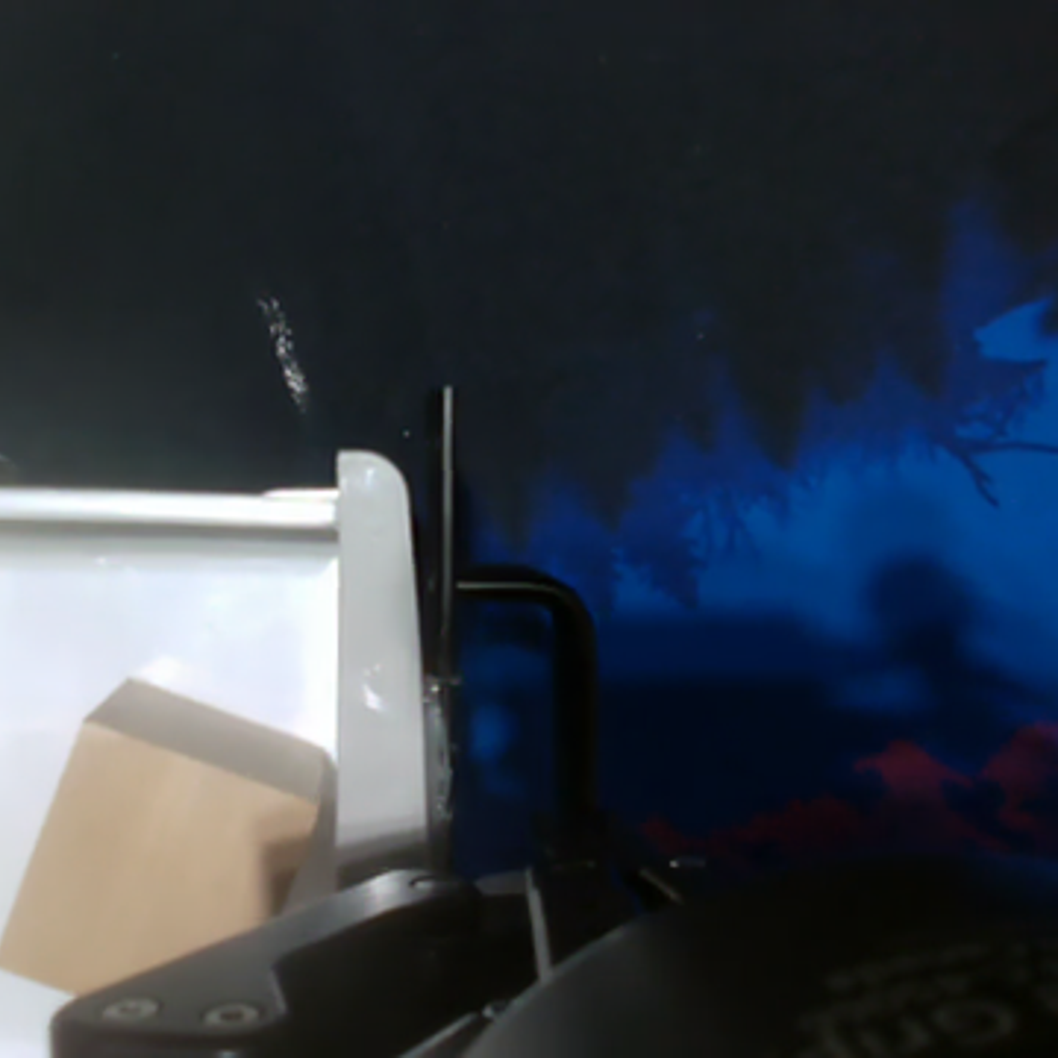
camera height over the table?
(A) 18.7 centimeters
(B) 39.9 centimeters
(B) 39.9 centimeters
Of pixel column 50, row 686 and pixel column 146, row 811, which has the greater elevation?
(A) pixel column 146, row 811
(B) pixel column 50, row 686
(A) pixel column 146, row 811
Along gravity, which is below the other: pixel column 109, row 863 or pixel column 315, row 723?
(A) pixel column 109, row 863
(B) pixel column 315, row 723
(B) pixel column 315, row 723
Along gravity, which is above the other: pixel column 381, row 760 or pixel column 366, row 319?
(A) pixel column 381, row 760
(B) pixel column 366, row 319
(A) pixel column 381, row 760
